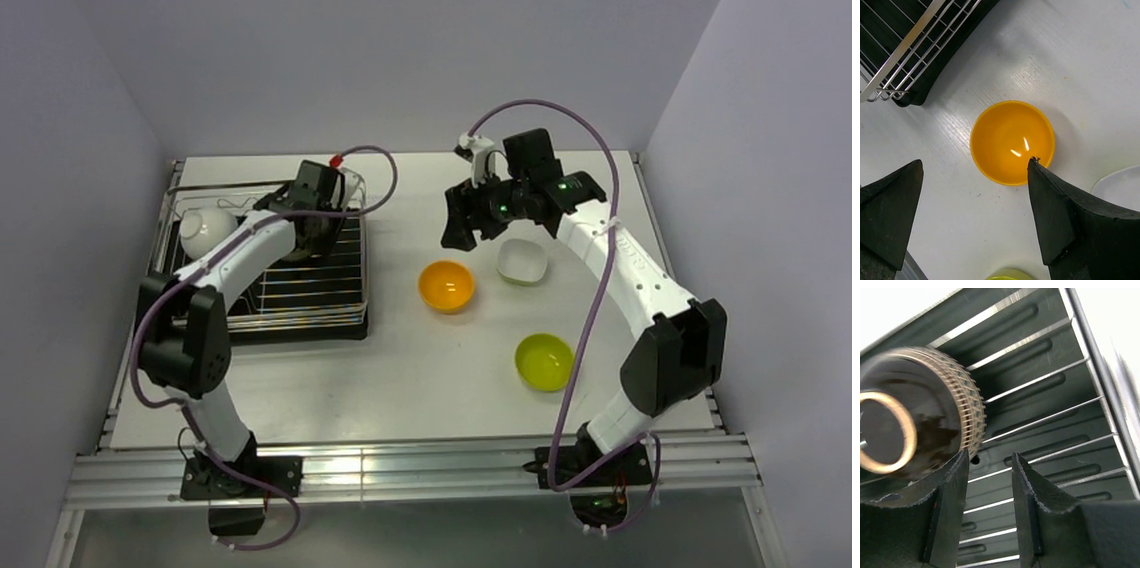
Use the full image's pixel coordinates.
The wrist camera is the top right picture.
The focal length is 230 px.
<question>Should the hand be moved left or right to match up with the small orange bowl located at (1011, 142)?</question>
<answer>Right, judging by the image.</answer>
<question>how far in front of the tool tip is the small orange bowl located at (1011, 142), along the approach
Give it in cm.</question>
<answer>Around 13.1 centimeters to go.</answer>
